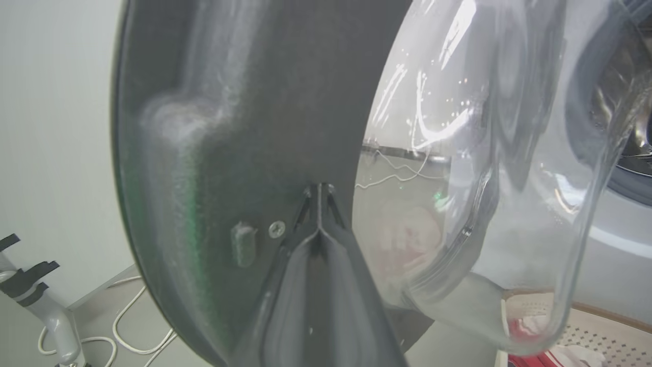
Length of the straight line joining pixel (x=103, y=243) and pixel (x=585, y=344)? (in cm)
=> 116.5cm
Find the distance between pixel (x=64, y=310) and the camera. (in cm)
=> 60.6cm
Could you check which is nearer to the camera, pixel (x=585, y=344) or pixel (x=103, y=243)?
=> pixel (x=585, y=344)
